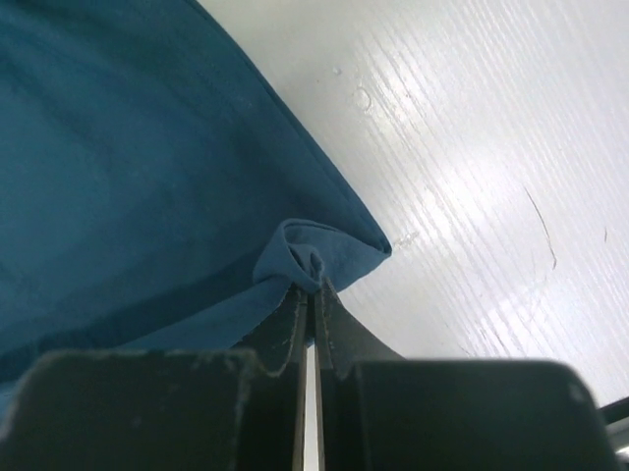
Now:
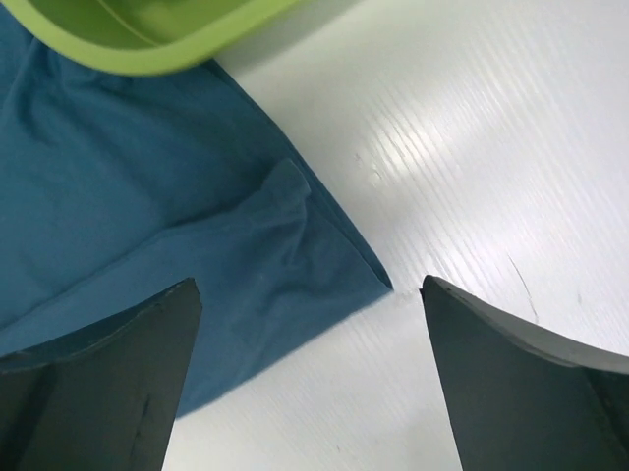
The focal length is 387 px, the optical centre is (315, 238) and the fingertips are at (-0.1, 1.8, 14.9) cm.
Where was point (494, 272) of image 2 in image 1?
[508, 209]
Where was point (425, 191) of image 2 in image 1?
[424, 111]
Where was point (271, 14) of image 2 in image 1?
out of view
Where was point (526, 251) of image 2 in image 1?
[546, 182]
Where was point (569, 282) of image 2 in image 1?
[595, 216]
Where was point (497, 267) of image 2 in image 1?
[511, 202]
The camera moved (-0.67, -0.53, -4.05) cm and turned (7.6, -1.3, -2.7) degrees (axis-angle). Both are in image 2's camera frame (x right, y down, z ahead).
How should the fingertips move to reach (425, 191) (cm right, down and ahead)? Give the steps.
Same point in image 1: (424, 111)
Lens distortion: small
With the camera's turn undone = (424, 111) rotated by (-7.6, 1.3, 2.7) degrees = (434, 170)
Disparity in y = 170 - 191 = -21 px
Pixels from centre = 170 - 238 = -68 px
Depth = (focal length × move down - pixels from centre × move ahead) / disparity = (387 × (-0.53) - (-68) × (-4.05)) / (-21) = (-205.11 - 275.4) / (-21) = -480.51 / (-21) = 22.9 cm
Right of the camera = (x - centre x) × depth / focal length = (425 - 315) × 22.9 / 387 = 6.5 cm
Down from the camera = (y - centre y) × depth / focal length = (191 - 238) × 22.9 / 387 = -2.8 cm
From the fingertips = (right, down, depth) - fingertips = (6.5, -2.8, 22.9) - (-0.1, 1.8, 14.9) = (6.6, -4.6, 8.0) cm
Between the fingers? no
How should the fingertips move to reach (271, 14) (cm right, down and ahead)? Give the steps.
Same point in image 1: out of view, so can't triangulate
Estimated depth ≈ 14.9 cm
Right of the camera = (x - centre x) × depth / focal length = (271 - 315) × 14.9 / 387 = -1.7 cm
Down from the camera = (y - centre y) × depth / focal length = (14 - 238) × 14.9 / 387 = -8.6 cm
From the fingertips = (right, down, depth) - fingertips = (-1.7, -8.6, 14.9) - (-0.1, 1.8, 14.9) = (-1.6, -10.4, 0.0) cm
Between the fingers? no
